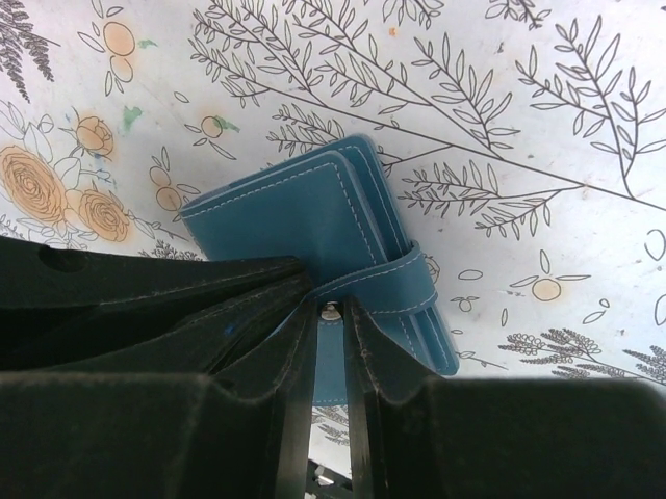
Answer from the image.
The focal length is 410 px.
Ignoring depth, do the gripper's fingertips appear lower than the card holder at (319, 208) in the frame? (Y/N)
Y
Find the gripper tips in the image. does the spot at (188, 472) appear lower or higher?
lower
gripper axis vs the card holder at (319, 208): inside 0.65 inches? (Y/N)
N
